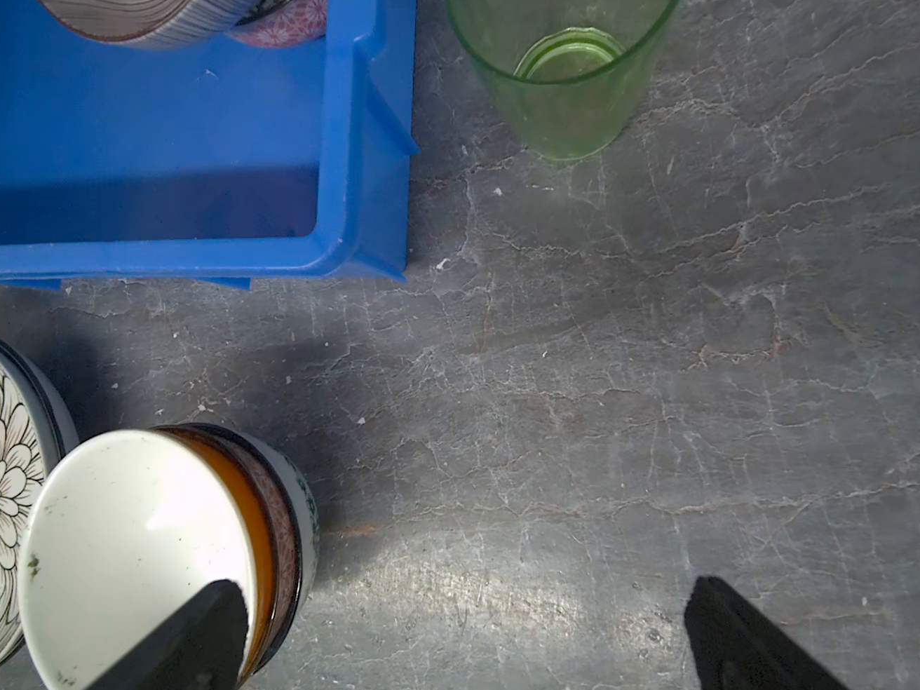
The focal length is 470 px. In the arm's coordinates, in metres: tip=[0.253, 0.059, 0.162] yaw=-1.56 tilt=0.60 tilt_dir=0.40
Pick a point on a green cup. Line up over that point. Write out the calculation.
Green cup: pixel (573, 98)
Spot straight below the gripper: (536, 474)
Offset right in the picture: about 0.023 m
Offset up in the picture: about 0.137 m
Picture right, in the arm's axes = (cos(yaw), sin(yaw)) = (cos(-1.56), sin(-1.56)) = (0.011, -1.000)
Picture up, in the arm's axes = (-sin(yaw), cos(yaw)) = (1.000, 0.011)
Move = offset right * picture right + offset up * picture up = 0.023 * (0.011, -1.000) + 0.137 * (1.000, 0.011) = (0.137, -0.021) m
New position = tip + move = (0.253, 0.059) + (0.137, -0.021) = (0.390, 0.038) m
Length of the move = sqrt(0.137^2 + (-0.021)^2) = 0.139 m
Lined up to begin with (within 0.02 m)? 0.139 >= 0.02, so no
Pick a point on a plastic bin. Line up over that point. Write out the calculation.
Plastic bin: pixel (22, 154)
Spot straight below the gripper: (536, 474)
Offset right in the picture: about -0.362 m
Offset up in the picture: about 0.200 m
Picture right, in the arm's axes = (cos(yaw), sin(yaw)) = (cos(-1.56), sin(-1.56)) = (0.011, -1.000)
Picture up, in the arm's axes = (-sin(yaw), cos(yaw)) = (1.000, 0.011)
Move = offset right * picture right + offset up * picture up = -0.362 * (0.011, -1.000) + 0.200 * (1.000, 0.011) = (0.196, 0.364) m
New position = tip + move = (0.253, 0.059) + (0.196, 0.364) = (0.449, 0.423) m
Length of the move = sqrt(0.196^2 + 0.364^2) = 0.413 m
Lined up to begin with (within 0.02 m)? 0.413 >= 0.02, so no
